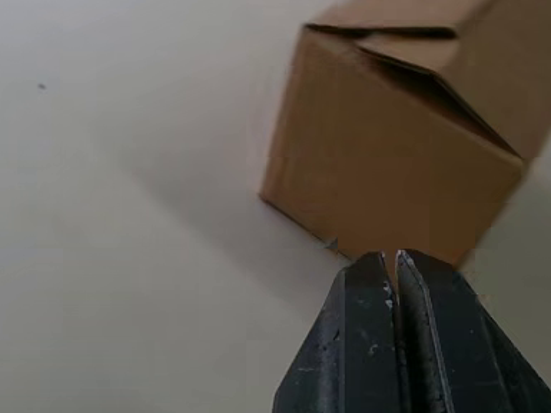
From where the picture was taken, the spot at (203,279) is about 160 mm away.
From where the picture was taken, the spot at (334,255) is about 175 mm away.
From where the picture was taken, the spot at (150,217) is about 170 mm away.
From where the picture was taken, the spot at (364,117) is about 142 mm away.
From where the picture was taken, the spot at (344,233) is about 168 mm away.
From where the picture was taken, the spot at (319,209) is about 169 mm away.
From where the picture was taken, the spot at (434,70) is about 123 mm away.
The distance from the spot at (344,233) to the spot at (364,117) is 40 mm.
